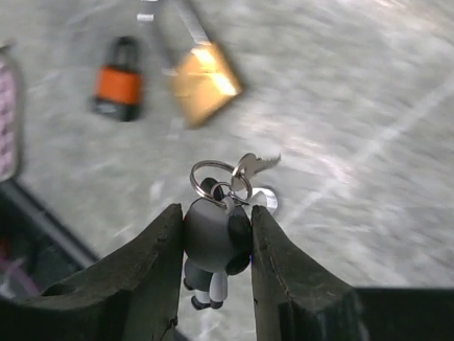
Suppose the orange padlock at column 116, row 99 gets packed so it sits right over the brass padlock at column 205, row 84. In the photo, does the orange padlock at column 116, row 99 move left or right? right
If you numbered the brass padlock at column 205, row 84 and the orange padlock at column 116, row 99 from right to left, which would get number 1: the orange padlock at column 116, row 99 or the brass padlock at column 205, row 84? the brass padlock
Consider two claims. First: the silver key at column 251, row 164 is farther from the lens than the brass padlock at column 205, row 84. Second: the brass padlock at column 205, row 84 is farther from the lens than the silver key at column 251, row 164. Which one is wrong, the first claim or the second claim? the first claim
